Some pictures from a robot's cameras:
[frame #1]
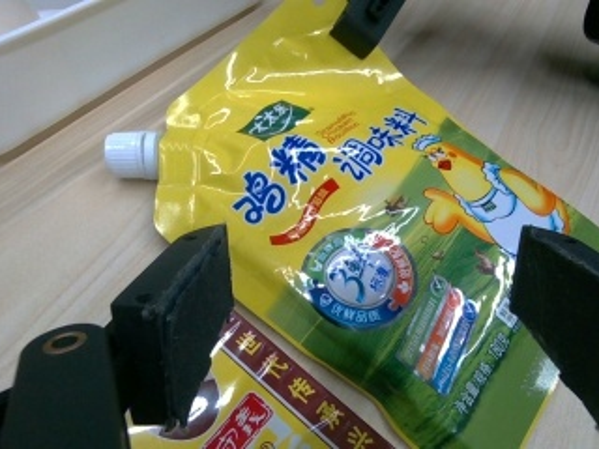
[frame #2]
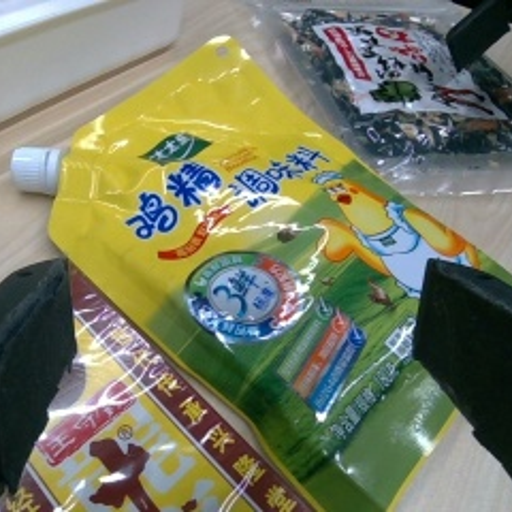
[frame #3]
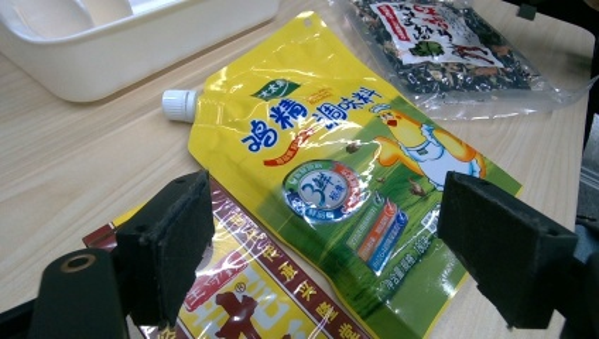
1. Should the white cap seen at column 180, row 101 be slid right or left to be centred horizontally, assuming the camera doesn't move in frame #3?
Right.
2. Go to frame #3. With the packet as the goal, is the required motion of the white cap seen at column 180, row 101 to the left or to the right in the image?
Right.
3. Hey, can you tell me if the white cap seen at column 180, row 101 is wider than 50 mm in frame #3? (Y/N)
N.
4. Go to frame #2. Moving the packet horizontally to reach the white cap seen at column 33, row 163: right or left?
Left.
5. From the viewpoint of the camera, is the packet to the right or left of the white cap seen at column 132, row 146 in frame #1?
Right.
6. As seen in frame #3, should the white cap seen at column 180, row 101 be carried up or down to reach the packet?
Down.
